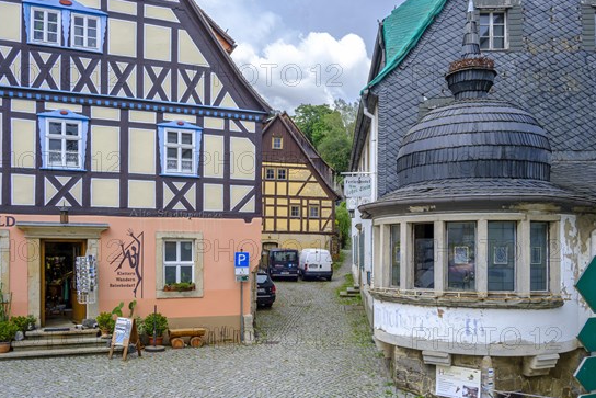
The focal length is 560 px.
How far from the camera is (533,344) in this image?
10.0 meters

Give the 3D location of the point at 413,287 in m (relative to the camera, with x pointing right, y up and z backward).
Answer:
(2.28, -1.75, -10.96)

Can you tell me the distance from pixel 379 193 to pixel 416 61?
366 cm

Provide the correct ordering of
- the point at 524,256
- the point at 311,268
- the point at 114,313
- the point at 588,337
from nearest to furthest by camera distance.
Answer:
1. the point at 588,337
2. the point at 524,256
3. the point at 114,313
4. the point at 311,268

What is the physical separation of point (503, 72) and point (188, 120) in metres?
8.63

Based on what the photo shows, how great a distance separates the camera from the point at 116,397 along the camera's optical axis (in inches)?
409

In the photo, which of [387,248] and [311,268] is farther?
[311,268]

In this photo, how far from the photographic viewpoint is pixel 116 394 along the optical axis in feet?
34.7

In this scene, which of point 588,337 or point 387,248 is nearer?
point 588,337

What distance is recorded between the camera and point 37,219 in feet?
46.2

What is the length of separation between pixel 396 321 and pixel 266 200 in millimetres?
25018

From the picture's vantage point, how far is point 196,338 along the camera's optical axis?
15021mm

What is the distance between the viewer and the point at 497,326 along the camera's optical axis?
32.7 ft

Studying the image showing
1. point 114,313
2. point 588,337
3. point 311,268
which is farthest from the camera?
point 311,268

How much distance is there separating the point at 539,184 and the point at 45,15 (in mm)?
12436

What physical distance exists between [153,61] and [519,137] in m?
9.74

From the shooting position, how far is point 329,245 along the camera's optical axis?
121ft

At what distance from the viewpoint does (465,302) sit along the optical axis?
33.2 feet

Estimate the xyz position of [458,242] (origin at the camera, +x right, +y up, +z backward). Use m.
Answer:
(3.02, -0.82, -10.46)

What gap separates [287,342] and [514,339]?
6.97m

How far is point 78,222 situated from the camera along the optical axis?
47.5 ft

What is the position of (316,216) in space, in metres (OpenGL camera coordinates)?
(1.18, -1.15, -36.42)

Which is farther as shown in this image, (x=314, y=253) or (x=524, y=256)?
(x=314, y=253)
